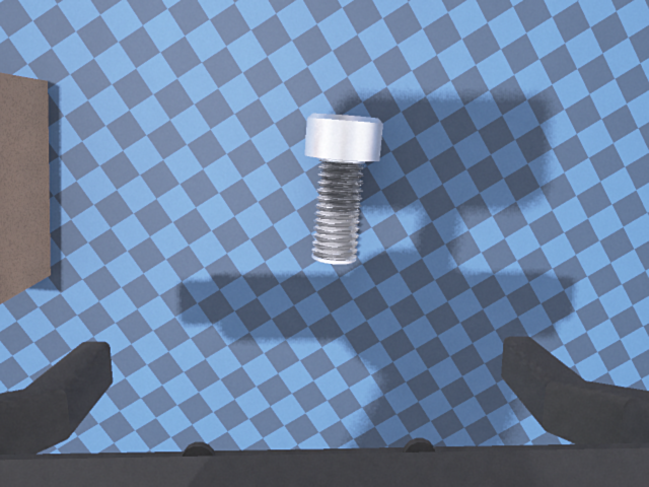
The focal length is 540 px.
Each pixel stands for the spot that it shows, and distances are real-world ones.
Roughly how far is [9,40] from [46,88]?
24 mm

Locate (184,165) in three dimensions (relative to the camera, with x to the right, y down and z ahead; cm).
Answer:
(-6.2, -3.4, 23.9)

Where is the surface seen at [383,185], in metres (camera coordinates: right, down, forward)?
(0.027, -0.026, 0.244)

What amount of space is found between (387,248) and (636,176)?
11.7 centimetres

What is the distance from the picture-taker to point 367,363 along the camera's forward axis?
262 millimetres

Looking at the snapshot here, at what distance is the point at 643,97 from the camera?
0.240 meters

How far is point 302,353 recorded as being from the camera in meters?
0.259

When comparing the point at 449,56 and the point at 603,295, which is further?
the point at 603,295

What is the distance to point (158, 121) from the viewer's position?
0.234 metres

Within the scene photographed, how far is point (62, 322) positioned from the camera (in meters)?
0.252

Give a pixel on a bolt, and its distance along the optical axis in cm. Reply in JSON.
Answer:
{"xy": [340, 180], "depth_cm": 22.1}

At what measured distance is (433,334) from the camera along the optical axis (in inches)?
10.23

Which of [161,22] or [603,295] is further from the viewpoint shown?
[603,295]

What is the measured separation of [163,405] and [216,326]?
4.8 centimetres

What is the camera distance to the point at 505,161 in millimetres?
244

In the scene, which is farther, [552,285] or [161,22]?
[552,285]

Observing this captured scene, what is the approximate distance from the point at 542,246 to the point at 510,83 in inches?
2.95

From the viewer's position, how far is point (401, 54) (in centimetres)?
23.2
